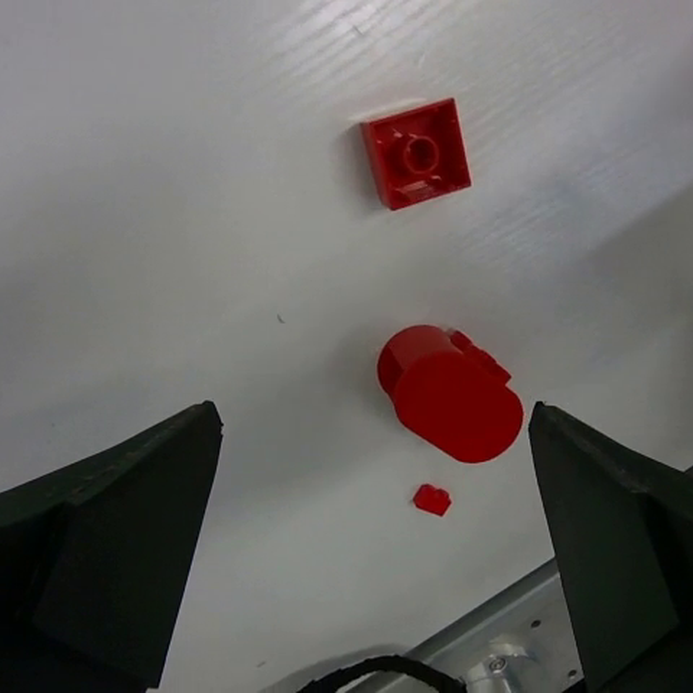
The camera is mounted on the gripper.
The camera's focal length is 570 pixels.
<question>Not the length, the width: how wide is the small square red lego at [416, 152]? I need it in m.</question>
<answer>0.034 metres</answer>
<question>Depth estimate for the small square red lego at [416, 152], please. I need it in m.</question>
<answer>0.204 metres</answer>
